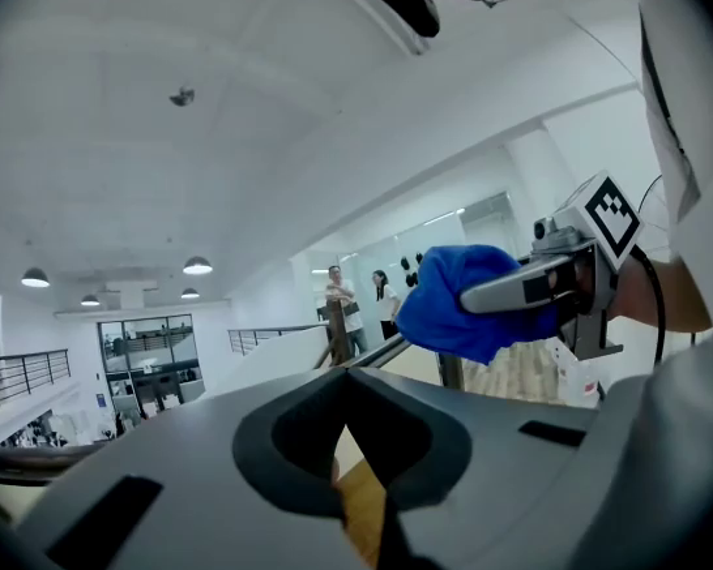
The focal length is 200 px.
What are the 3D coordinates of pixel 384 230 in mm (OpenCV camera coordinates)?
(584, -1120, 3915)

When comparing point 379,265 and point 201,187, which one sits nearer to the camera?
point 201,187

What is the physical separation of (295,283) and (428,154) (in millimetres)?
2810

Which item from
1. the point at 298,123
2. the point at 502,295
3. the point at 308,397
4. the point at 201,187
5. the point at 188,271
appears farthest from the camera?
the point at 188,271

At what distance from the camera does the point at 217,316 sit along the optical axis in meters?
5.435

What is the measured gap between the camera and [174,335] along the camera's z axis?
4656 mm

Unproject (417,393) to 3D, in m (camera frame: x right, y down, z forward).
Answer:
(0.025, 0.045, 0.075)

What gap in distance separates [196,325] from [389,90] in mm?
7260

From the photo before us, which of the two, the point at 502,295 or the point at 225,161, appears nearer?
the point at 502,295

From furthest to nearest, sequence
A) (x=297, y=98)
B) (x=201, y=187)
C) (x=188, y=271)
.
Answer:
1. (x=188, y=271)
2. (x=201, y=187)
3. (x=297, y=98)

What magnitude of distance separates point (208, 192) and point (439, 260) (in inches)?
150.56

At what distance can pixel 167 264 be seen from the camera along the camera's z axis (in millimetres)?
3603

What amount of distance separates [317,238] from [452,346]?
257.2cm

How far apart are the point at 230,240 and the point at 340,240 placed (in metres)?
2.671

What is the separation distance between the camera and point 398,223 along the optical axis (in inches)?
145.62

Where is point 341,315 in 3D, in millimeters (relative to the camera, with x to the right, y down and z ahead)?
(-196, 400, 2583)

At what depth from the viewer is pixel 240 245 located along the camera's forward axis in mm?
3970

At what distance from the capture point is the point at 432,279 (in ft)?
0.573

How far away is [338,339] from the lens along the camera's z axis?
2490 millimetres

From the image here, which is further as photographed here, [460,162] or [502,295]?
[460,162]

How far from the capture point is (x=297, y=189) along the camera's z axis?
257.0 centimetres

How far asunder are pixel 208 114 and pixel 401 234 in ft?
11.815

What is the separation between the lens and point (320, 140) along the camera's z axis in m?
2.176
